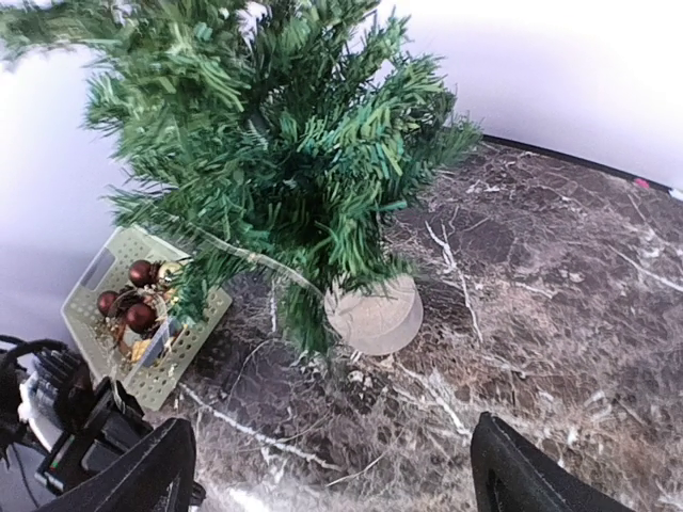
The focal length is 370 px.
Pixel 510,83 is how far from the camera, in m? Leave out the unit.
0.409
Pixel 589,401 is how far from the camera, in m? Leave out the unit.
0.258
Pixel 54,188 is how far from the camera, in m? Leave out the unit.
0.512
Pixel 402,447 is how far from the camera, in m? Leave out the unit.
0.307
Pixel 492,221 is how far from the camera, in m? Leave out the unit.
0.407
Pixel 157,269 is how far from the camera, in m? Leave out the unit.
0.546
